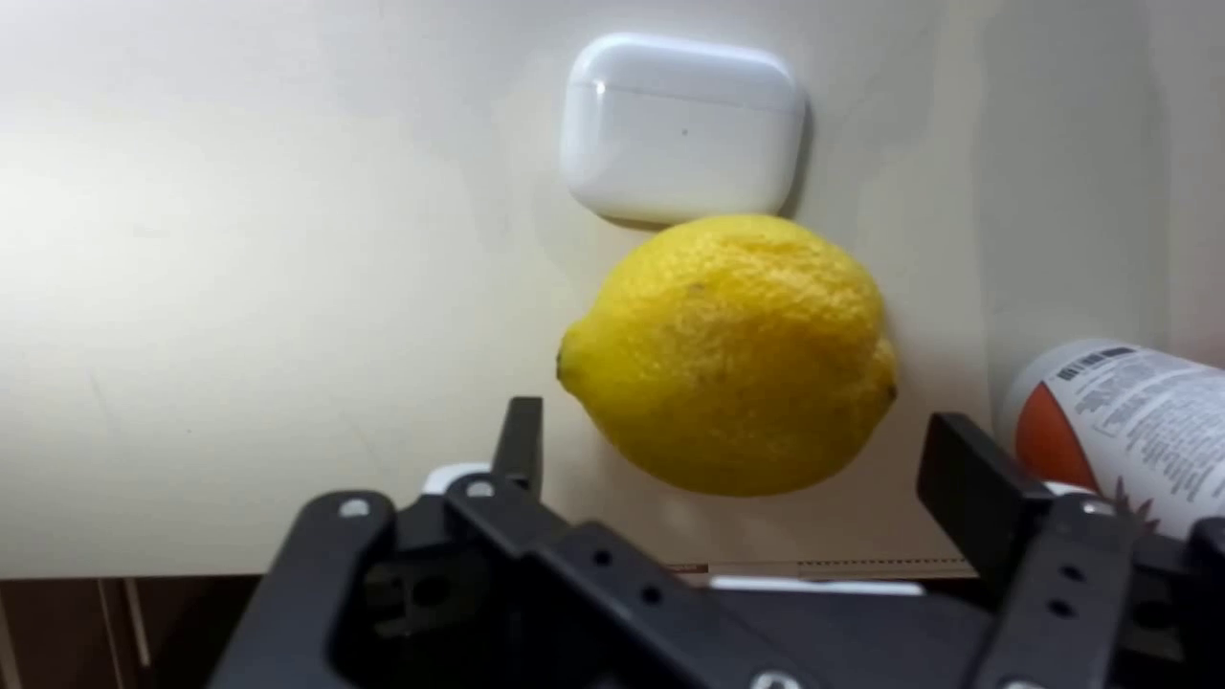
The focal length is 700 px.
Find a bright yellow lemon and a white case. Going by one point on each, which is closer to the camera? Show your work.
Bright yellow lemon: pixel (732, 358), depth ≈ 14.4 cm
White case: pixel (680, 139), depth ≈ 17.4 cm
Depths: 14.4 < 17.4
Closer to the camera: bright yellow lemon
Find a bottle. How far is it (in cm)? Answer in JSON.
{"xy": [1148, 430], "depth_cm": 15.1}
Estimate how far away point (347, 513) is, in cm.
10.4
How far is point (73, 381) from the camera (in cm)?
20.5
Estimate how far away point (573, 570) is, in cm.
8.8
